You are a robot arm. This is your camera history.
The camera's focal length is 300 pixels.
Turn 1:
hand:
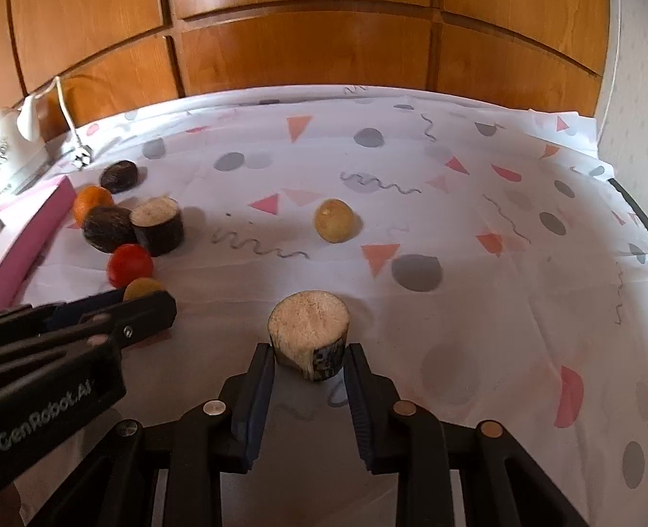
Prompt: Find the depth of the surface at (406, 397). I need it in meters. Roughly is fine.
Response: 0.12 metres

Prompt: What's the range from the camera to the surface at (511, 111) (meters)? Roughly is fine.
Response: 0.35 metres

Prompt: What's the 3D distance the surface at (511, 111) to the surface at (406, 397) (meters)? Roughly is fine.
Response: 0.46 metres

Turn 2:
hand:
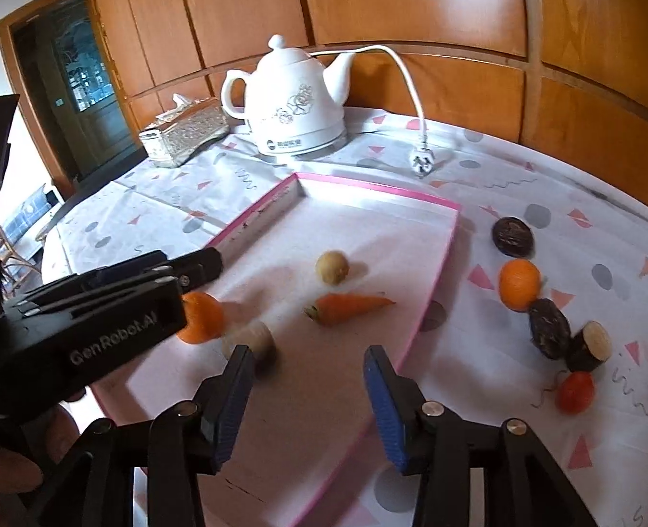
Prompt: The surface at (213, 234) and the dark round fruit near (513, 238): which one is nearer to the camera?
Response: the dark round fruit near (513, 238)

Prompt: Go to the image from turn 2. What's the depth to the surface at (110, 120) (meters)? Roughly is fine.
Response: 2.90 metres

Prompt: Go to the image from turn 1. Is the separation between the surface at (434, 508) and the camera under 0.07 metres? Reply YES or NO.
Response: YES

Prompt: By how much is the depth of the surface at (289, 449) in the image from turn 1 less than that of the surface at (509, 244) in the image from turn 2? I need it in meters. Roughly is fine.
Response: 0.13 metres

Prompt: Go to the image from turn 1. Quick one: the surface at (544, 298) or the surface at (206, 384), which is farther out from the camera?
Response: the surface at (544, 298)

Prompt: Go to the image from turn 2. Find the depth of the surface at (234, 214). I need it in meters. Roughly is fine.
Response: 0.34 metres

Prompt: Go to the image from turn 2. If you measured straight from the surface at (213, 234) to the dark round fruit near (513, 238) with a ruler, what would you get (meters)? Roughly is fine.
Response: 0.31 metres

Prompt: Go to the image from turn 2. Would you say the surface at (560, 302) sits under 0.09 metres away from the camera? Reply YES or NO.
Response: NO

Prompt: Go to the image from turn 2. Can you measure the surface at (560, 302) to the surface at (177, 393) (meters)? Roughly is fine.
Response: 0.32 metres

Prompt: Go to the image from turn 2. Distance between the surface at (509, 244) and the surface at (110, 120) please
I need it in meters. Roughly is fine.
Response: 4.50 metres

